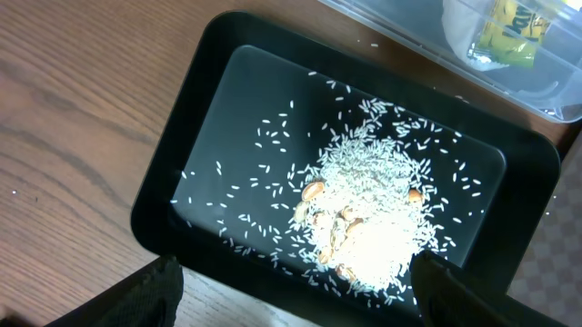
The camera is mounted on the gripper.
Prompt: The black tray @ <255, 59> - right of the hand or not?
[A] Yes [B] No
Response: [B]

Prompt: Robot, how far forward along the gripper's pointing direction is the black tray @ <255, 59> from your fingertips?
[A] 11.5 in [B] 7.5 in
Response: [B]

